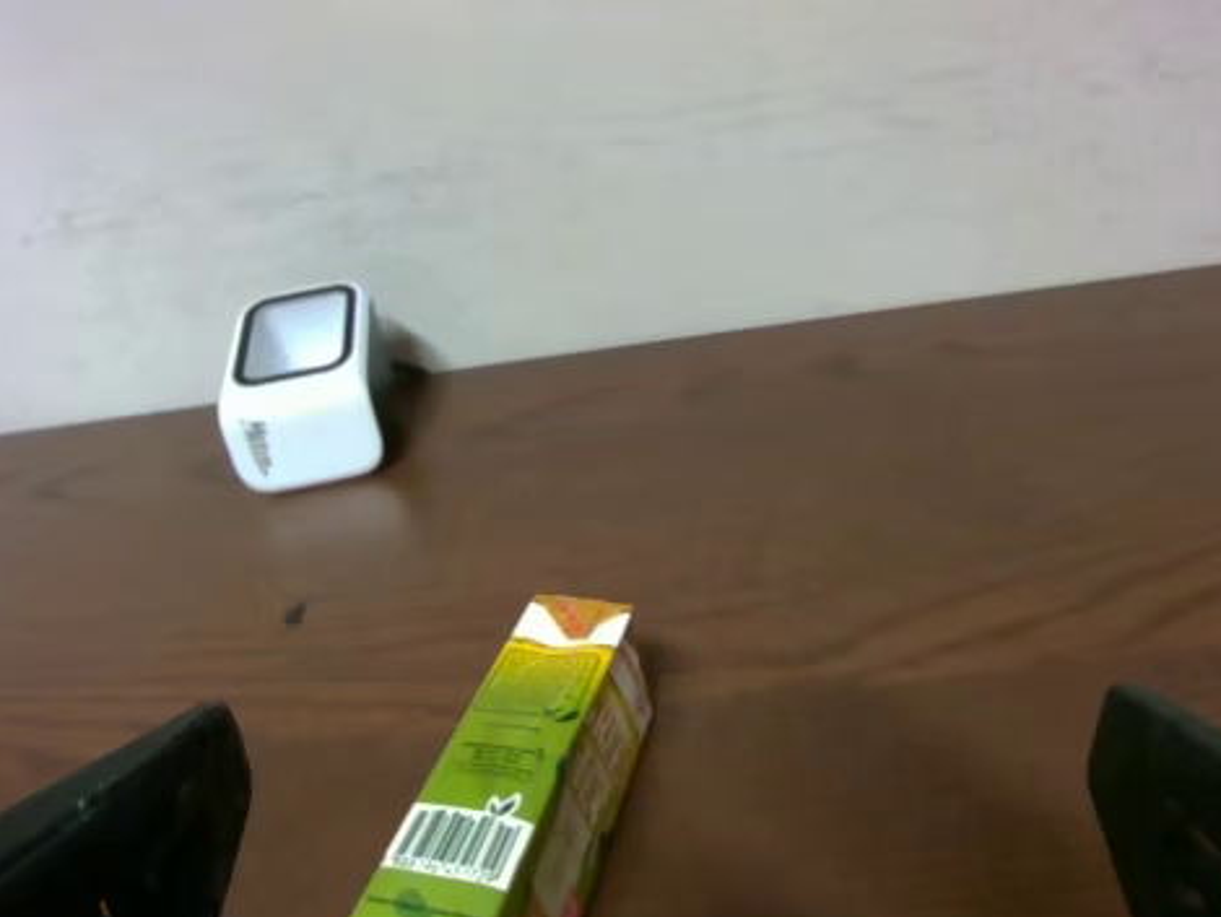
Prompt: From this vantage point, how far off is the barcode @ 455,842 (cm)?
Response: 21.8 centimeters.

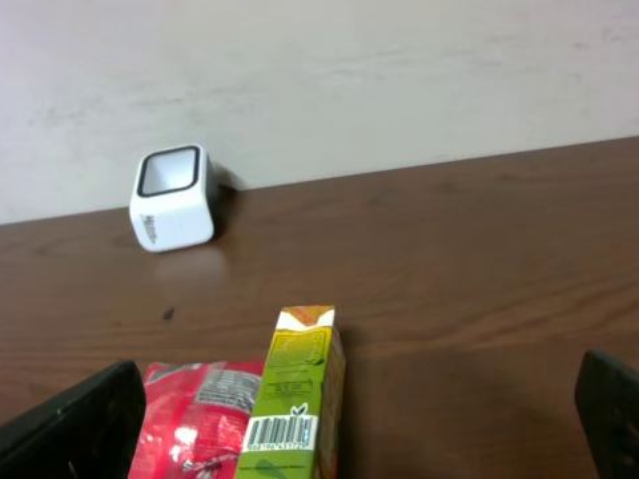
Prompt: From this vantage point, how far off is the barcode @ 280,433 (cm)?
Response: 21.5 centimeters.

